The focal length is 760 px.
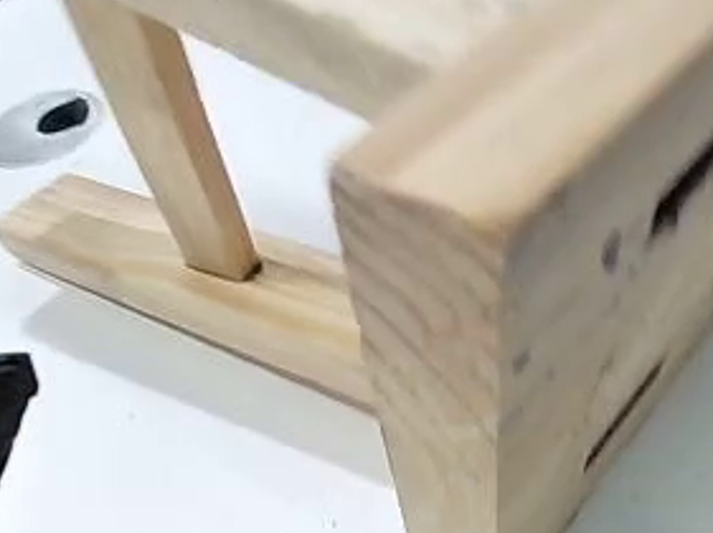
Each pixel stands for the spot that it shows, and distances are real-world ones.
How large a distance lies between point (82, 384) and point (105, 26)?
0.11 meters

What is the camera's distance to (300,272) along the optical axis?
0.21m

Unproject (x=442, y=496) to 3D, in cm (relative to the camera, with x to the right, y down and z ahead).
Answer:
(1.5, 4.0, 12.8)

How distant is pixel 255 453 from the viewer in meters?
0.20

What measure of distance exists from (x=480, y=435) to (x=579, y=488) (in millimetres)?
67

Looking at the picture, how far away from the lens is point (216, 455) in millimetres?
200

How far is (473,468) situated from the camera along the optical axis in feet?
0.37

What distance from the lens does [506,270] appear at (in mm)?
78

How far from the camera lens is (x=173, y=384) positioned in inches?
8.76

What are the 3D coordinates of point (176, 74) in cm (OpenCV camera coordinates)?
(-3.8, -4.0, 17.8)

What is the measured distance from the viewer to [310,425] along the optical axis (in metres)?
0.20

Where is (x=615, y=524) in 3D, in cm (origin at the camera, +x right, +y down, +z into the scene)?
(5.9, 5.8, 16.4)

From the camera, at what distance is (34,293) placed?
25.8 cm

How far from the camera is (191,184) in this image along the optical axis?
0.635 feet
